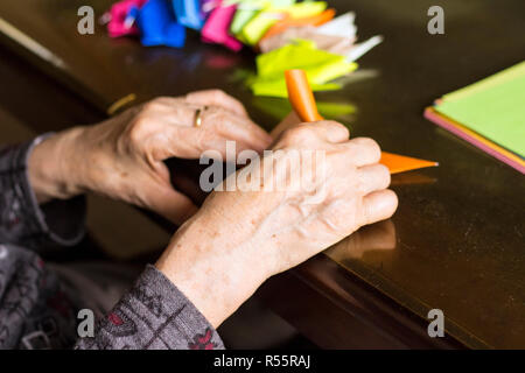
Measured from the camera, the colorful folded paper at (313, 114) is 61.0 cm away.
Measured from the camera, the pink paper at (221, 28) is 74.2 cm away.
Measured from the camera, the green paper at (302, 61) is 68.8 cm away.
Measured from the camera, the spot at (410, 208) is 57.6 cm away.
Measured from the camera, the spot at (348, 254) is 55.3 cm away.
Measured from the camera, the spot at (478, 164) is 60.8 cm away.
